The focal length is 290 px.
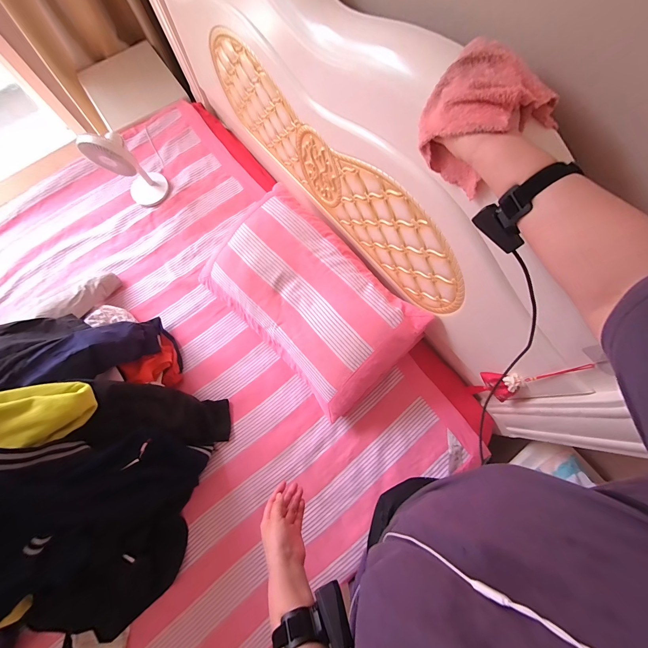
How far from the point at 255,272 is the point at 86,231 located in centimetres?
76.6

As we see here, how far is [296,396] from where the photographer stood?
947mm

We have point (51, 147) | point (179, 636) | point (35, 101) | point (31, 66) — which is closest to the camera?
point (179, 636)

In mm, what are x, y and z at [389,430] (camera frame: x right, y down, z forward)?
(198, 320, 883)

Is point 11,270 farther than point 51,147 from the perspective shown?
No

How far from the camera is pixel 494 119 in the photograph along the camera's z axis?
348 mm

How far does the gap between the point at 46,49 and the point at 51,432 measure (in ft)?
5.09

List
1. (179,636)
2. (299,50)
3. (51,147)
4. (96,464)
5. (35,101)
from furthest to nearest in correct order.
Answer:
(51,147) > (35,101) > (179,636) > (96,464) > (299,50)

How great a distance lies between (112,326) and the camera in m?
0.82

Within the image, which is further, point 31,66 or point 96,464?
point 31,66

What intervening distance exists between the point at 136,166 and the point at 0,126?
4.156 ft

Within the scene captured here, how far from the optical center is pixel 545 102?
0.35 metres

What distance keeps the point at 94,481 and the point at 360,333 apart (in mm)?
716

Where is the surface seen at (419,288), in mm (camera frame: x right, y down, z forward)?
(250, -92, 770)

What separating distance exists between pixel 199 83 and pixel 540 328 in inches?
54.09

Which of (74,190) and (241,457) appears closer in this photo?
(241,457)

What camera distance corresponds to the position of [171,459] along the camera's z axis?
80.7 cm

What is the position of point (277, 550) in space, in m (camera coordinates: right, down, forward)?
(-0.073, 0.352, 0.456)

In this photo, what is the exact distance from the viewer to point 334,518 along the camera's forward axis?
84.1 centimetres

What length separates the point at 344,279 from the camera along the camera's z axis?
2.683 ft

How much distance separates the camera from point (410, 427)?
874mm

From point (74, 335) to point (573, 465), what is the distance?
1.34m

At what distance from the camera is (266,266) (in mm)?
881
